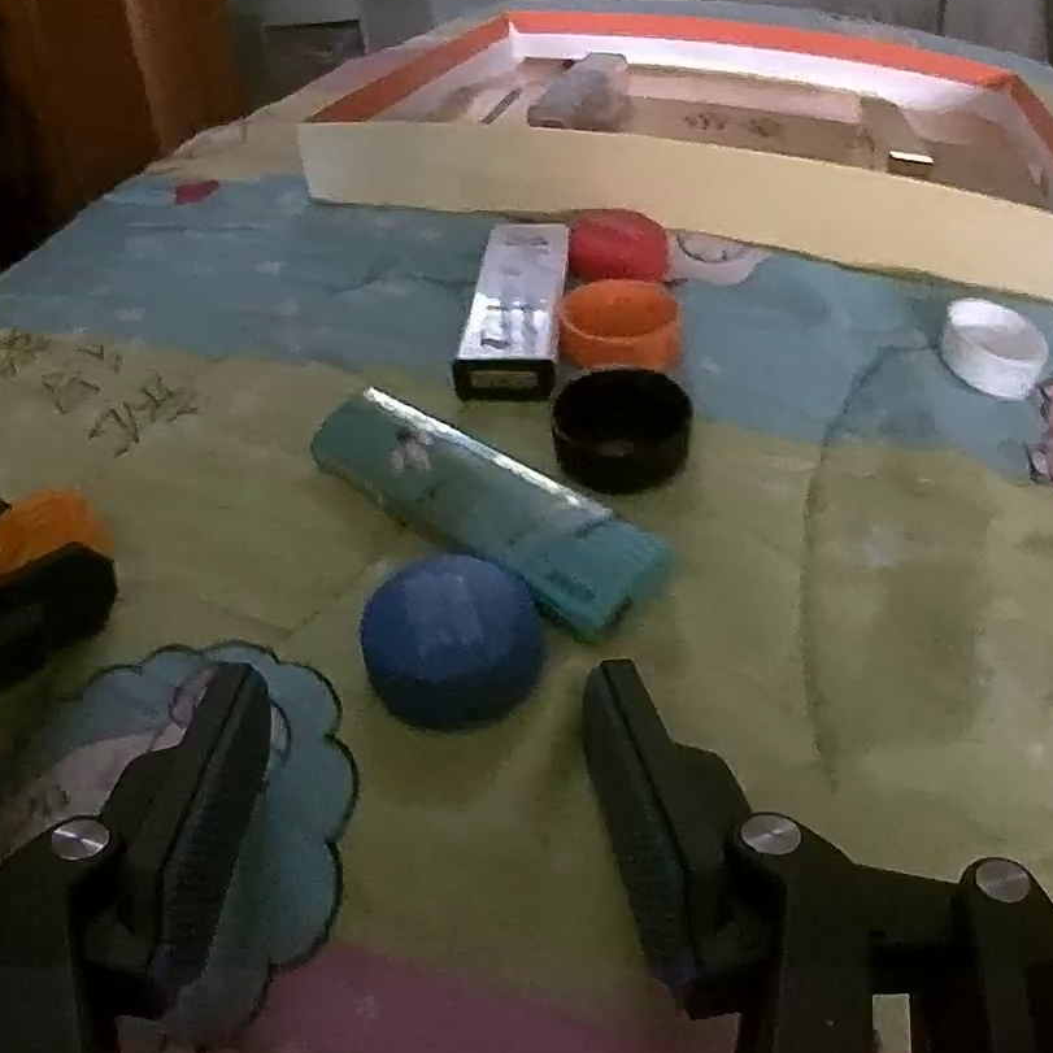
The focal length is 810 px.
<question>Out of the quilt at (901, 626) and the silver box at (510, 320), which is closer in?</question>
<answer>the quilt</answer>
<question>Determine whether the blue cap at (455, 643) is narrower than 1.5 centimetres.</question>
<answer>no</answer>
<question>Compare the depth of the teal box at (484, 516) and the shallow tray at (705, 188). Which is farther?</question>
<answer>the shallow tray</answer>
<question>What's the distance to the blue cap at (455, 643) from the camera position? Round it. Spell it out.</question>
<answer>twelve centimetres</answer>
